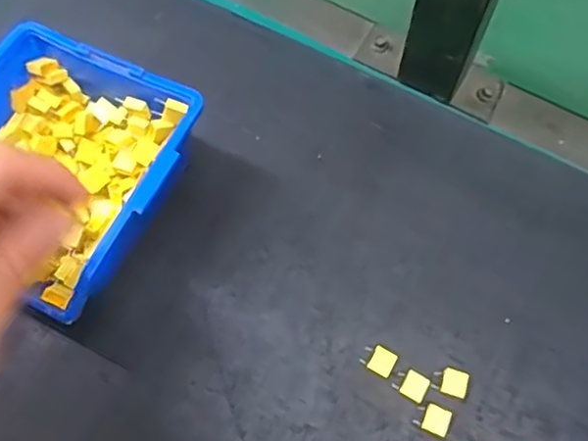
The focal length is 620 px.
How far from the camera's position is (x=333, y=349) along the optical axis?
0.35m

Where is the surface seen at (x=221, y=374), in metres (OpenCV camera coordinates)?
(-0.039, 0.083, 0.343)

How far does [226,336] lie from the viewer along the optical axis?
351 mm

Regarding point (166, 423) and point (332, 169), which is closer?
point (166, 423)

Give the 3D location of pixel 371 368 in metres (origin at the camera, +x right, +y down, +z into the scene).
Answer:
(0.043, 0.081, 0.342)

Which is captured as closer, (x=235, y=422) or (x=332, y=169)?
(x=235, y=422)

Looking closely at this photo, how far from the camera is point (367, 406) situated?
1.106ft

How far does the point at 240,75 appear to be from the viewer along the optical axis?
1.373 feet

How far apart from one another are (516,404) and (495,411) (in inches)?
0.52

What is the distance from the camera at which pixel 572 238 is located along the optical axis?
0.37m

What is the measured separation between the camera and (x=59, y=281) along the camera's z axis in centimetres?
32.0

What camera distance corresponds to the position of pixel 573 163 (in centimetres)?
39.6

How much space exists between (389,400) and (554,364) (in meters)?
0.10

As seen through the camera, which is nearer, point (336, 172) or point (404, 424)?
point (404, 424)

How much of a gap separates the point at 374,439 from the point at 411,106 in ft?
0.69

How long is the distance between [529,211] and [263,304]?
174 mm

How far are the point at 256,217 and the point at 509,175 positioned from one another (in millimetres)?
162

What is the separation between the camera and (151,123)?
1.136ft

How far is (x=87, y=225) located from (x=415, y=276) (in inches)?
7.32

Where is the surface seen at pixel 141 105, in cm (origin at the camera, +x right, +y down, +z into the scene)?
(-8.6, -6.5, 35.1)

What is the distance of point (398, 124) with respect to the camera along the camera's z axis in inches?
16.00
